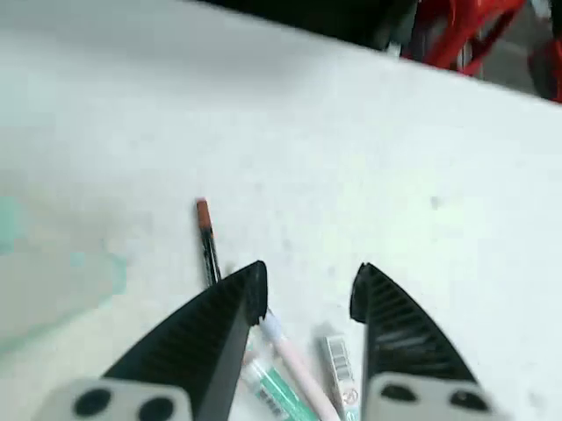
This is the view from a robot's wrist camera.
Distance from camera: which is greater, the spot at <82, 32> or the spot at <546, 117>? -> the spot at <546, 117>
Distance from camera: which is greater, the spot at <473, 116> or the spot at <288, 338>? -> the spot at <473, 116>
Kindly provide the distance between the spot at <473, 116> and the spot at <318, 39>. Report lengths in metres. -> 0.182 m
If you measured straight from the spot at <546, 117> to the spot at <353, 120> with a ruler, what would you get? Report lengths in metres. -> 0.227 m
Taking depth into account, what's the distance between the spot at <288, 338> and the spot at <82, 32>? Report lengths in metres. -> 0.331 m
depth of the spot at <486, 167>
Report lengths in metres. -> 0.391 m
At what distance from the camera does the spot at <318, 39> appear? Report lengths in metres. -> 0.417 m
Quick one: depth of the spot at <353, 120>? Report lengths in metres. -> 0.384 m
